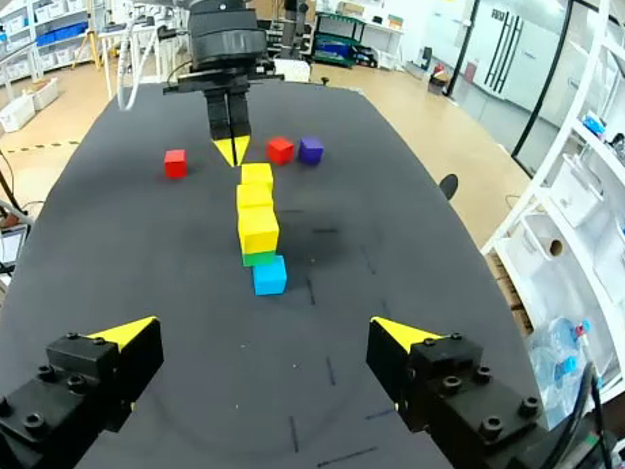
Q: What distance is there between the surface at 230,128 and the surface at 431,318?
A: Straight line: 325 mm.
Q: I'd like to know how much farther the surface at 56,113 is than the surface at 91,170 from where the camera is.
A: By about 1371 mm.
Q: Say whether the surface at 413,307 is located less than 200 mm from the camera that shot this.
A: Nope.
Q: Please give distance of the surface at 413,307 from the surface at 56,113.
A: Estimated: 3138 mm.
